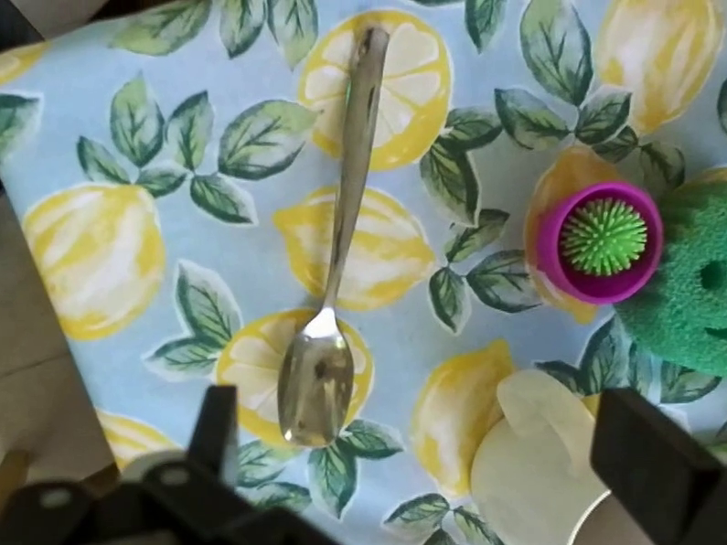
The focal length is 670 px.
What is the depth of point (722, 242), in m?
0.332
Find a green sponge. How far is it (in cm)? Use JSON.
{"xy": [721, 314], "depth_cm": 34.0}
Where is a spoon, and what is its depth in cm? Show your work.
Location: (315, 385)
Edges: (307, 446), (357, 50)
Size in the image = √((357 - 307)² + (446 - 50)²) = 399 px
Real size ≈ 19.8 cm
Distance = focal length × real size / size in the image = 670 × 19.8 / 399 = 33.2 cm
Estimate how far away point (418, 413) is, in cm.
36.8
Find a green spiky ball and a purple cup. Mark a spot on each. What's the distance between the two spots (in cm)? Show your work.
Green spiky ball: at (604, 234), depth ≈ 32.9 cm
Purple cup: at (595, 289), depth ≈ 33.8 cm
Difference across the image ≈ 2.6 cm
Depth difference = 33.8 - 32.9 = 0.9 cm
Total distance = √(difference across the image² + depth difference²) = √(2.6² + 0.9²) = 2.8 cm
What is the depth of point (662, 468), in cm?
13.3
